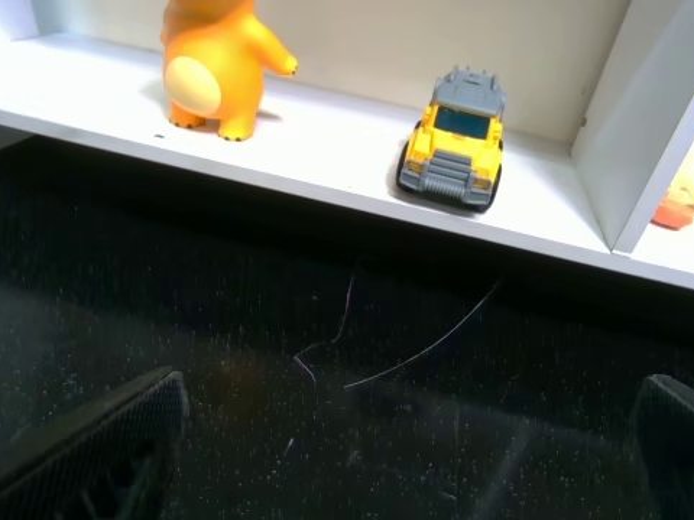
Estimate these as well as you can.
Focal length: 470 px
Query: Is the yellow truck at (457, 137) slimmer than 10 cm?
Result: yes
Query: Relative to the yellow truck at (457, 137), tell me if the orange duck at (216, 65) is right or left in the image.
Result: left
